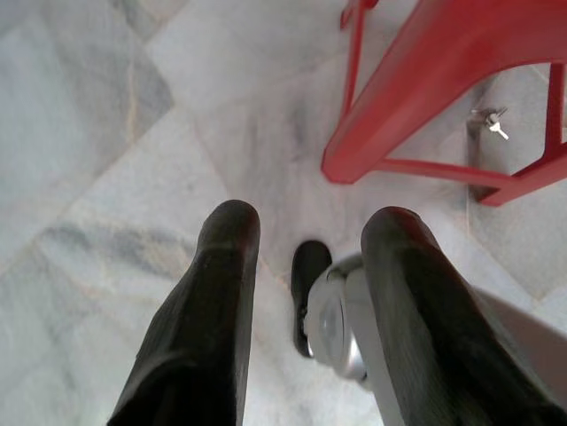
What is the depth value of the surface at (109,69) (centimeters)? 65.3 centimeters
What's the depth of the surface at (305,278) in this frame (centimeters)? 57.3 centimeters
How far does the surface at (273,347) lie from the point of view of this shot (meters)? 0.613 meters
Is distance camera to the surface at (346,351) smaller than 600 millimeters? Yes
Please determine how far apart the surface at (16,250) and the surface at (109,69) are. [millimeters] 363 millimeters
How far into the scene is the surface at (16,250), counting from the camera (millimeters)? 619 millimeters
